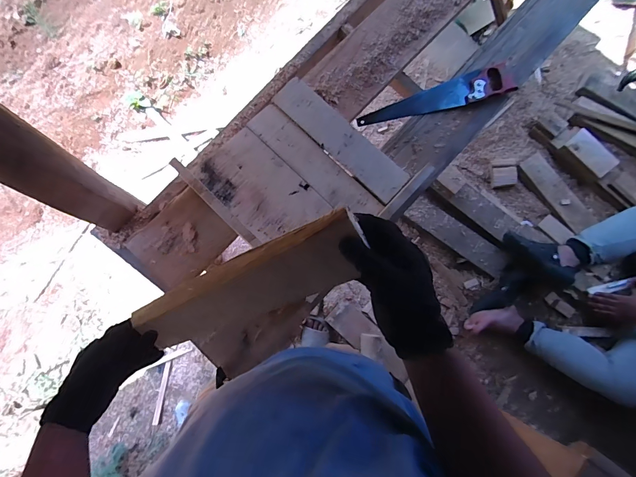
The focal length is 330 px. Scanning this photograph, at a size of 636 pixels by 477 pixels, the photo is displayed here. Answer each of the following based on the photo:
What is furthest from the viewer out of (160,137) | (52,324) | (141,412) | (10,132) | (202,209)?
(160,137)

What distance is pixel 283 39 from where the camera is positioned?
2400 mm

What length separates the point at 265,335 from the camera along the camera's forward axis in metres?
0.720

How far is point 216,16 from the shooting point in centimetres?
230.2

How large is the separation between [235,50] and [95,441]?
7.850 feet

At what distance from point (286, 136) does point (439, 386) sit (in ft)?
2.159

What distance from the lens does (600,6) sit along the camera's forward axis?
1767 mm

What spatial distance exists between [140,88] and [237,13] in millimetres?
882

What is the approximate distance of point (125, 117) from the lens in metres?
2.088

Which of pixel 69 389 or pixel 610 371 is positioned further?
pixel 610 371

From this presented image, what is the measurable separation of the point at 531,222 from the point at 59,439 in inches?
65.40

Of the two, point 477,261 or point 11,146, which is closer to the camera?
point 11,146

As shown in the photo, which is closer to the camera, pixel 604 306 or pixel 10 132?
pixel 10 132

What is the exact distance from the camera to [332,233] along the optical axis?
37.3cm

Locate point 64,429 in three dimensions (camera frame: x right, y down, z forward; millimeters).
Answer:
(-338, 254, 445)

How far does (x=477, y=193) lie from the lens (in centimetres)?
149.9

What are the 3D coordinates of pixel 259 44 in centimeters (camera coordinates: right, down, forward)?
(-41.2, -137.4, 236.2)

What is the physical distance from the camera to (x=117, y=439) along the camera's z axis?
1379 mm

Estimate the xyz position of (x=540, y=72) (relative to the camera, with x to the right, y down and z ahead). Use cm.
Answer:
(109.7, -81.8, 164.2)

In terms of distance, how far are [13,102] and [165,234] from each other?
2214 mm

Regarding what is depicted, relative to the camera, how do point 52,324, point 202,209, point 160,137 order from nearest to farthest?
1. point 202,209
2. point 52,324
3. point 160,137

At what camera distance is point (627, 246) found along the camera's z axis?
1339 mm

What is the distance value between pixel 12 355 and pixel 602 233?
2.730m
